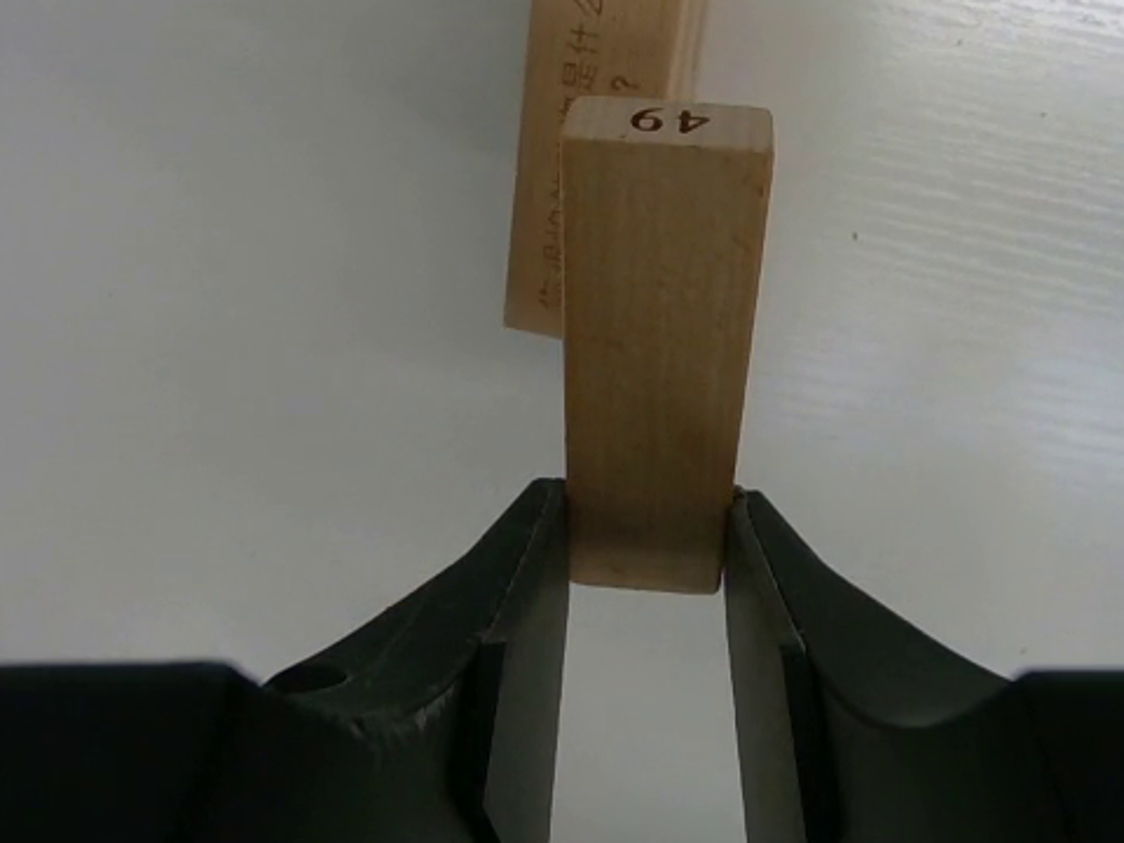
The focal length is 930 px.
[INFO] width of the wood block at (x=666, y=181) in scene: 0.024 m.
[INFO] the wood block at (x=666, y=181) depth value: 0.106 m.
